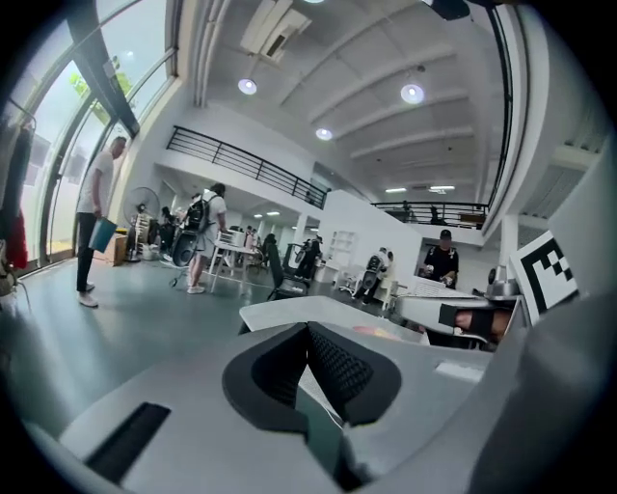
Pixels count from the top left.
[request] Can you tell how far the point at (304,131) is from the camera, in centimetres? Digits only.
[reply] 461.6
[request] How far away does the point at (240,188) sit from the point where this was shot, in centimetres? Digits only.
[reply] 400.5
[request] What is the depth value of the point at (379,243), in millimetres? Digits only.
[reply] 3931
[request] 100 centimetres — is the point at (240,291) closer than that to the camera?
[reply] no
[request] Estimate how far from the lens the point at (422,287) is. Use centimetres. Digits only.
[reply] 149.2
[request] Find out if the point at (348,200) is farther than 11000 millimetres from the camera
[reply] no
